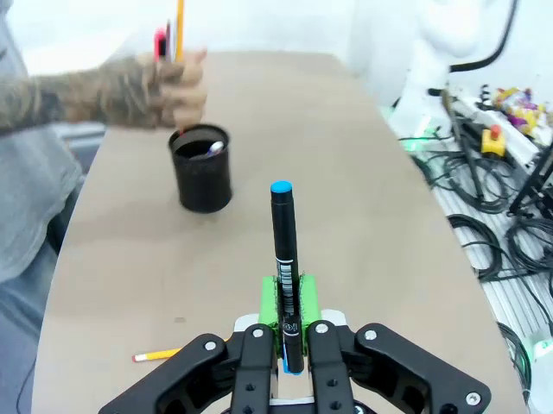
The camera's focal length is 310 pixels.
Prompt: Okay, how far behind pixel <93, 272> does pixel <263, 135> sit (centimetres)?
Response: 21.6 centimetres

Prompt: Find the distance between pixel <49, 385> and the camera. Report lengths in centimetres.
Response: 24.8 centimetres

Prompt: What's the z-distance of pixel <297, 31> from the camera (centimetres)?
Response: 165.0 centimetres

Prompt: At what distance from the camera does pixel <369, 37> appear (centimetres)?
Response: 167.5 centimetres

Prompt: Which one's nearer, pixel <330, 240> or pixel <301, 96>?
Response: pixel <330, 240>

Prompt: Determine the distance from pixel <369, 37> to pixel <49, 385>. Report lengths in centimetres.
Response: 208.7 centimetres

